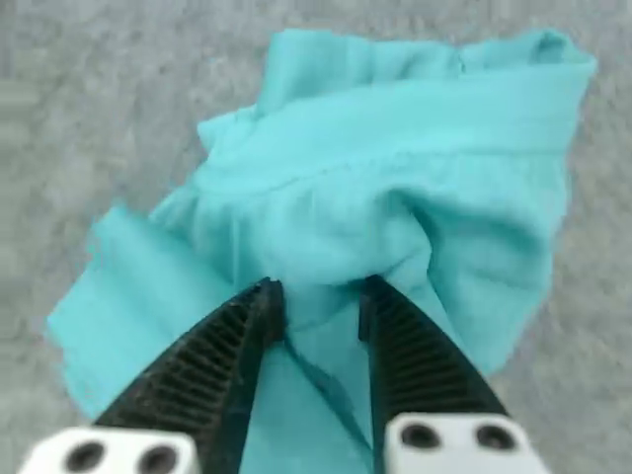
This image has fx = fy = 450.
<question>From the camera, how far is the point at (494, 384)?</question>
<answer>Maybe 18.1 cm.</answer>
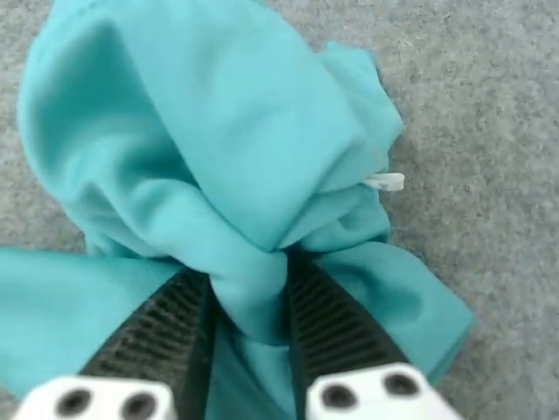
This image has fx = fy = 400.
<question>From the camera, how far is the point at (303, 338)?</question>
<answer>Maybe 9.4 cm.</answer>
